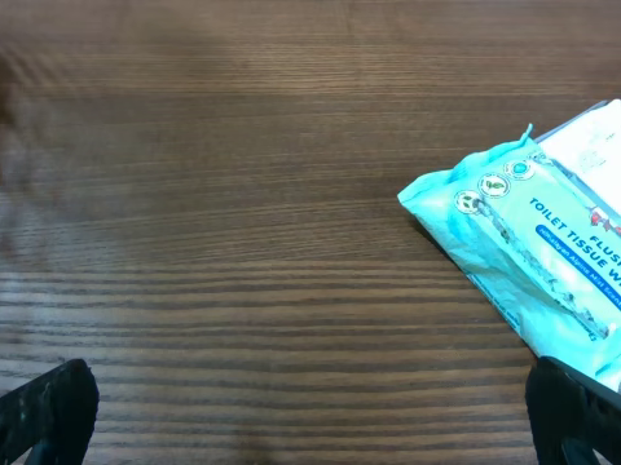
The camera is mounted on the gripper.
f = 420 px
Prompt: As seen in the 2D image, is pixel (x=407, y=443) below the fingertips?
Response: yes

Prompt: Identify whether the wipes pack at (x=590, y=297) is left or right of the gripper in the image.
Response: right

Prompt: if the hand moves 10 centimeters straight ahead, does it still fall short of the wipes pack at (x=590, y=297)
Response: no

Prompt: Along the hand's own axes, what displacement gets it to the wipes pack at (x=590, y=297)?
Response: 11.7 centimeters to the right; 2.9 centimeters down; 7.5 centimeters forward

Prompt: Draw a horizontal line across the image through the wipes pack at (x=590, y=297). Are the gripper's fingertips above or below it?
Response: below

